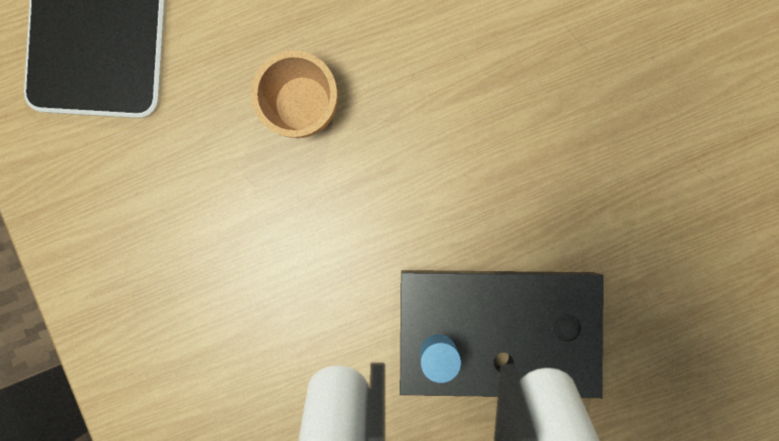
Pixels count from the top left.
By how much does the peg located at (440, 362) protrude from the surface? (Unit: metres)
0.027m
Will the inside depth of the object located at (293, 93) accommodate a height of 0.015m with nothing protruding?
yes
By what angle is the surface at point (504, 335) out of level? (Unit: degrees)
0°
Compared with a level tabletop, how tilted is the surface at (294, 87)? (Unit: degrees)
0°
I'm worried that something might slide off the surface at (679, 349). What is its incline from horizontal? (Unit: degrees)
0°
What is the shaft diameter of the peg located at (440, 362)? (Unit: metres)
0.020m
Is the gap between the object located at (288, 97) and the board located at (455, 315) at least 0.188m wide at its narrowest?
no
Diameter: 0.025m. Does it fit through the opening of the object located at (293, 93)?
yes
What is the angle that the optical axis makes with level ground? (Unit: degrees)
89°
